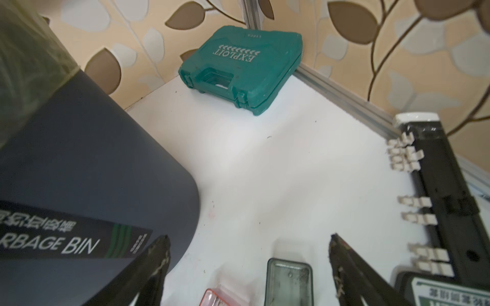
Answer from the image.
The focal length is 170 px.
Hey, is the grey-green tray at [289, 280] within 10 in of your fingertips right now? Yes.
